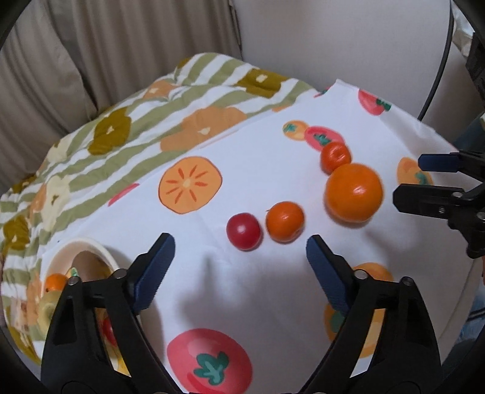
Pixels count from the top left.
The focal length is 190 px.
From the image, the width of the red cherry-like fruit near <244, 231> is estimated at 3.0 cm.
The vector from the green-striped flowered quilt near <121, 127> to the dark orange mandarin near <335, 157> has a length of 75.5 cm.
Weighing the cream bowl near <102, 253> against the white printed cloth near <258, 169> for camera distance, the nearer is the cream bowl.
The white printed cloth near <258, 169> lies at a distance from the red cherry-like fruit near <244, 231> of about 9.0 cm.
The nearer to the camera, of the red cherry-like fruit near <244, 231> and the green-striped flowered quilt near <121, 127>, is the red cherry-like fruit.
